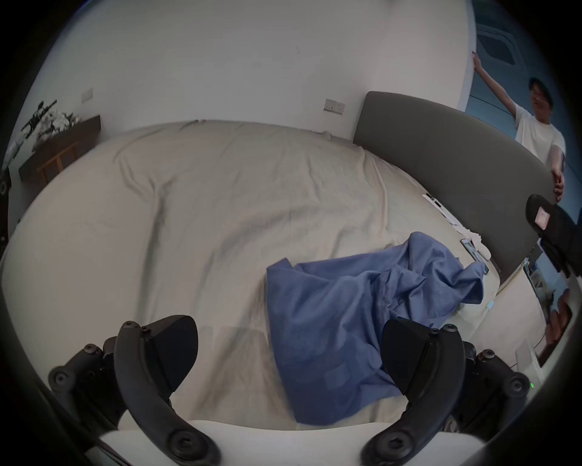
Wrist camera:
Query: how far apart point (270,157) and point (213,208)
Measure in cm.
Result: about 31.9 centimetres
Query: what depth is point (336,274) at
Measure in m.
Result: about 0.216 metres
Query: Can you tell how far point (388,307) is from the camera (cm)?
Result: about 17.0 centimetres
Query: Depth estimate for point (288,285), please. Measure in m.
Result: about 0.179 metres
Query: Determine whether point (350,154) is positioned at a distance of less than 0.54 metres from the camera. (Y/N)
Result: N
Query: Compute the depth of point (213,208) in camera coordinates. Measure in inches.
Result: about 10.9 inches
